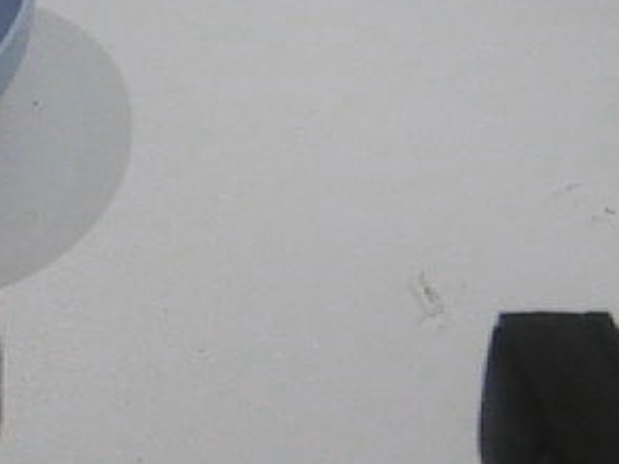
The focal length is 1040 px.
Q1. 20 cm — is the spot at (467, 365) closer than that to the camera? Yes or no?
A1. No.

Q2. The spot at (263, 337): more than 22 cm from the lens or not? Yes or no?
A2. Yes.

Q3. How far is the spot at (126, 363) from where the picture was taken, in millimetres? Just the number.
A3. 362

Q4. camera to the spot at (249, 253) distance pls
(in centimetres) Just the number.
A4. 38.1

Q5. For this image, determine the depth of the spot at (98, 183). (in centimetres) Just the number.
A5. 39.3

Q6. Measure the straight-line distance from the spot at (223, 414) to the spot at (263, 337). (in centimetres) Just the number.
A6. 3.0

